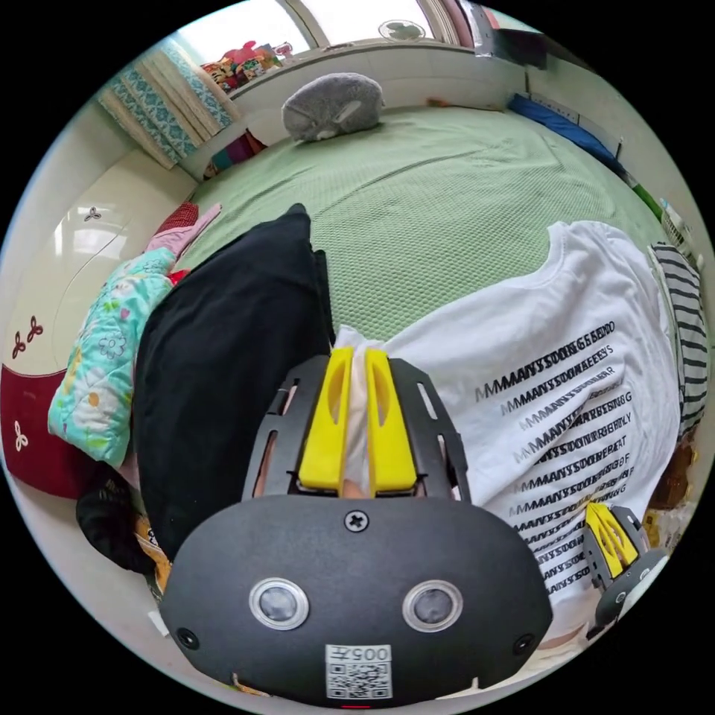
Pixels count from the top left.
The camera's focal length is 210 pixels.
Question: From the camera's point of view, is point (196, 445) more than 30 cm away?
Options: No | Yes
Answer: No

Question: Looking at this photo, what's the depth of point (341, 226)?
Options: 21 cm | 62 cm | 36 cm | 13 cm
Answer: 36 cm

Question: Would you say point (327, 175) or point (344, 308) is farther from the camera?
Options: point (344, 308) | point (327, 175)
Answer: point (327, 175)

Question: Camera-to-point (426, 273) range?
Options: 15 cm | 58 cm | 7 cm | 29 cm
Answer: 29 cm

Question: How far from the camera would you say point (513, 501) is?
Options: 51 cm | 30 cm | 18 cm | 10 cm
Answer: 18 cm

